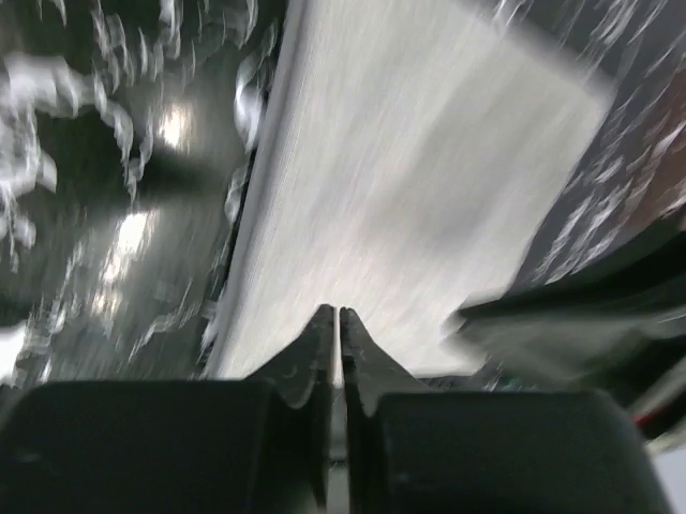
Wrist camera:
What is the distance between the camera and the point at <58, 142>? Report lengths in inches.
6.2 in
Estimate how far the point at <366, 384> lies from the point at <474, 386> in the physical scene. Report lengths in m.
0.380 m
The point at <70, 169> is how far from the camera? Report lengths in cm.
16.4 cm
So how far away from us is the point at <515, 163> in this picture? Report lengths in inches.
12.2 in
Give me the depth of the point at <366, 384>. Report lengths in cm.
7.7 cm
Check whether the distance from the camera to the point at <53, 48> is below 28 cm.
yes
